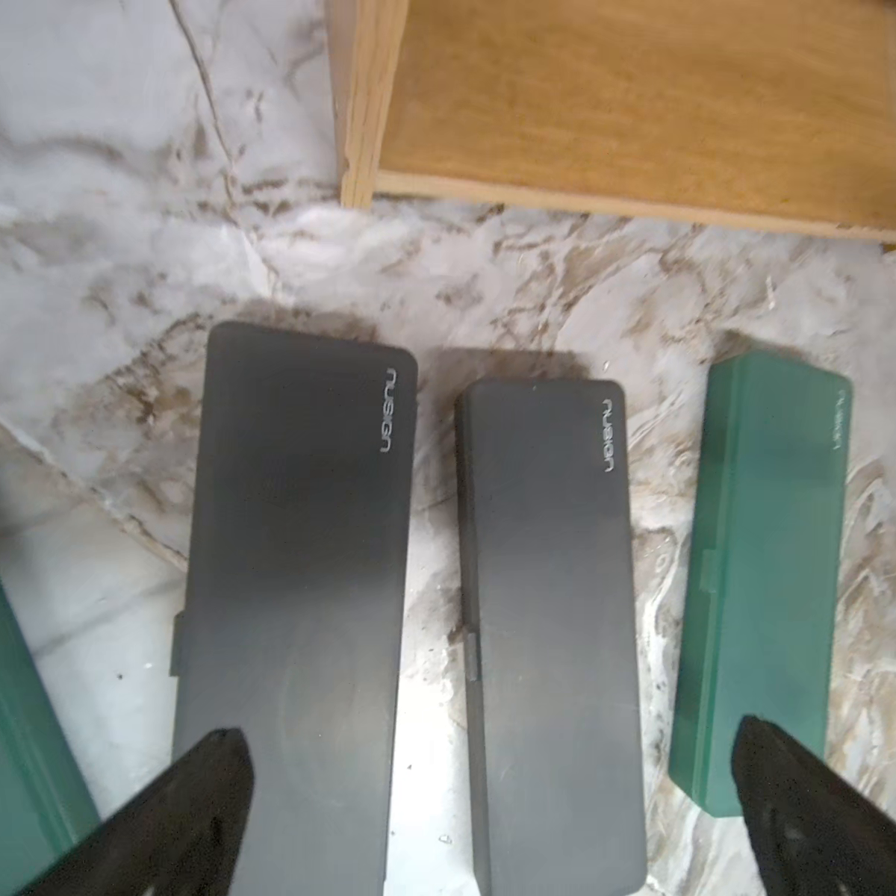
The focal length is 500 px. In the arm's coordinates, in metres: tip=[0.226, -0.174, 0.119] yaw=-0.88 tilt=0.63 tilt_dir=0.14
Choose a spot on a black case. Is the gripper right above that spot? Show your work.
Black case: pixel (548, 592)
Going straight down, the gripper lands at: (406, 634)
Offset right in the image ≈ 0.055 m
Offset up in the image ≈ 0.010 m
Image right, in the arm's axes = (cos(yaw), sin(yaw)) = (cos(-0.88), sin(-0.88)) = (0.637, -0.771)
Image up, in the arm's axes = (-sin(yaw), cos(yaw)) = (0.771, 0.637)
Move = offset right · image right + offset up · image up = 0.055 · (0.637, -0.771) + 0.010 · (0.771, 0.637) = (0.043, -0.036) m
New position = tip + move = (0.226, -0.174) + (0.043, -0.036) = (0.269, -0.210) m
Distance to move = √(0.043² + (-0.036)²) = 0.056 m
Lined up (within 0.02 m)? 0.056 ≥ 0.02, so no
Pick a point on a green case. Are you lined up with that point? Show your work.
Green case: pixel (757, 636)
Going straight down, the gripper lands at: (406, 634)
Offset right in the image ≈ 0.159 m
Offset up in the image ≈ -0.015 m
Image right, in the arm's axes = (cos(yaw), sin(yaw)) = (cos(-0.88), sin(-0.88)) = (0.637, -0.771)
Image up, in the arm's axes = (-sin(yaw), cos(yaw)) = (0.771, 0.637)
Move = offset right · image right + offset up · image up = 0.159 · (0.637, -0.771) + (-0.015) · (0.771, 0.637) = (0.090, -0.132) m
New position = tip + move = (0.226, -0.174) + (0.090, -0.132) = (0.316, -0.306) m
Distance to move = √(0.090² + (-0.132)²) = 0.160 m
Lined up (within 0.02 m)? 0.160 ≥ 0.02, so no
